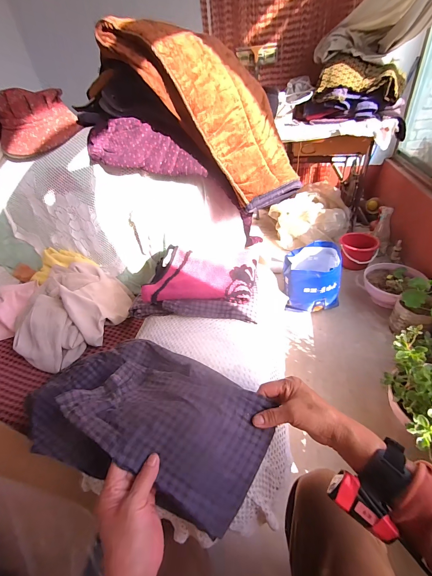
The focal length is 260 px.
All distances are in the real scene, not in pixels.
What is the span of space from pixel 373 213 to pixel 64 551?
2.638 meters

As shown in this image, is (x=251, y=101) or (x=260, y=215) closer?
(x=251, y=101)

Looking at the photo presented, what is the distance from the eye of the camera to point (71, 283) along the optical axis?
84.6 centimetres

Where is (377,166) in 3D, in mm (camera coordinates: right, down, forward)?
(1441, -1083, 2340)

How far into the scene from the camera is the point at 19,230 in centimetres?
92.8

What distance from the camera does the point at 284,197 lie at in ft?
2.118

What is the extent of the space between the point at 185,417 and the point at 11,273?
1.035 meters

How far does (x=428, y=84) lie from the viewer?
6.498 ft

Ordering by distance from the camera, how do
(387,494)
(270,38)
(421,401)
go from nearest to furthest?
1. (387,494)
2. (421,401)
3. (270,38)

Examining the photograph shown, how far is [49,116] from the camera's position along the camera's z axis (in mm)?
754

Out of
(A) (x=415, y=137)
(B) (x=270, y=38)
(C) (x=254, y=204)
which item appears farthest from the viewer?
(A) (x=415, y=137)

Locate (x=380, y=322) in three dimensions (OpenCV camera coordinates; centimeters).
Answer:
(83.5, 17.7, 132.6)

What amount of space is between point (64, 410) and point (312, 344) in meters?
1.125

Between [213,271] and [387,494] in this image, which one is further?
[213,271]

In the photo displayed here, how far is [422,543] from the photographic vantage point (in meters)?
0.272

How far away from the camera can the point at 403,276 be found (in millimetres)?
1346

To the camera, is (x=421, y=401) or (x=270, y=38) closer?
(x=421, y=401)

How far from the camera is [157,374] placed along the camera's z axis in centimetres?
44.3

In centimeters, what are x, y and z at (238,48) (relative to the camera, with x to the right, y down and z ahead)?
(17.5, -186.6, 203.9)

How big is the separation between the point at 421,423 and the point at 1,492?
944 millimetres

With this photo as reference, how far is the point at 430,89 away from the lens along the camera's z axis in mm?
1982

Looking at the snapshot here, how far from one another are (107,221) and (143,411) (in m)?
0.637

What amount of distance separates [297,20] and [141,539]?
2758 millimetres
